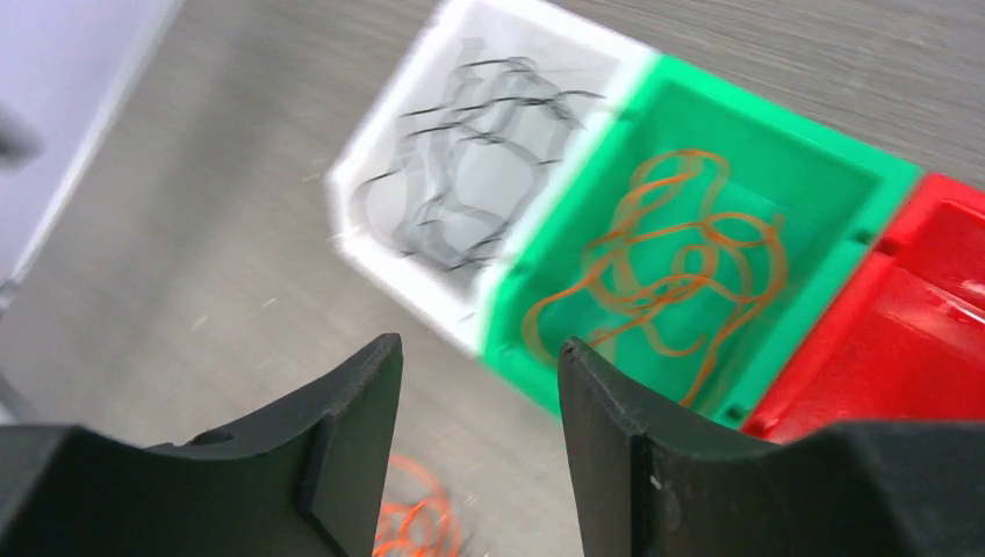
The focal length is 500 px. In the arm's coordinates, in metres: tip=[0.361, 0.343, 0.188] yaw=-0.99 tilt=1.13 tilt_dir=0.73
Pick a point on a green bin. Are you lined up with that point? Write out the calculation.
Green bin: at (790, 116)
Going straight down, the gripper lands at: (564, 374)
Error right in the image ≈ 0.116 m
Error up in the image ≈ 0.103 m
Image right, in the arm's axes = (cos(yaw), sin(yaw)) = (cos(-0.99), sin(-0.99)) = (0.549, -0.836)
Image up, in the arm's axes = (-sin(yaw), cos(yaw)) = (0.836, 0.549)
Move = error right * image right + error up * image up = 0.116 * (0.549, -0.836) + 0.103 * (0.836, 0.549) = (0.150, -0.040) m
Goal = tip + move = (0.361, 0.343) + (0.150, -0.040) = (0.511, 0.303) m
Length of the move = sqrt(0.150^2 + (-0.040)^2) = 0.155 m
Lined up (within 0.02 m)? 0.155 >= 0.02, so no
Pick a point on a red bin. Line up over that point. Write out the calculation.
Red bin: at (918, 337)
Going straight down, the gripper lands at: (564, 374)
Error right in the image ≈ 0.182 m
Error up in the image ≈ 0.015 m
Image right, in the arm's axes = (cos(yaw), sin(yaw)) = (cos(-0.99), sin(-0.99)) = (0.549, -0.836)
Image up, in the arm's axes = (-sin(yaw), cos(yaw)) = (0.836, 0.549)
Move = error right * image right + error up * image up = 0.182 * (0.549, -0.836) + 0.015 * (0.836, 0.549) = (0.112, -0.144) m
Goal = tip + move = (0.361, 0.343) + (0.112, -0.144) = (0.473, 0.199) m
Length of the move = sqrt(0.112^2 + (-0.144)^2) = 0.182 m
Lined up before the move (within 0.02 m)? 0.182 >= 0.02, so no
